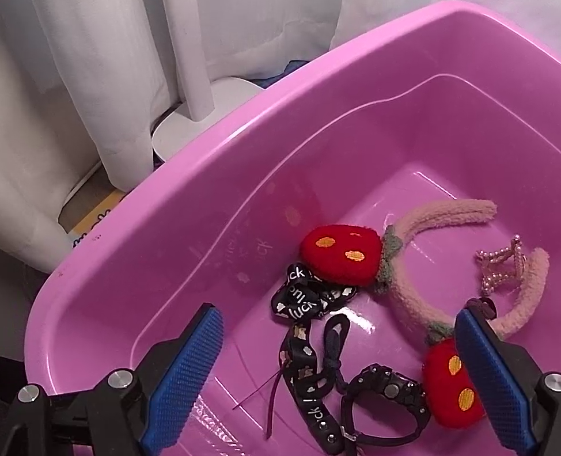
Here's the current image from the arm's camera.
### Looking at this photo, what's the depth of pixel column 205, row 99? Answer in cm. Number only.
34.9

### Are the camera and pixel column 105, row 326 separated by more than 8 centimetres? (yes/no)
Yes

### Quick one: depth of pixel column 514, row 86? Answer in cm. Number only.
21.4

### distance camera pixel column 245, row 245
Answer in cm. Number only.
21.2

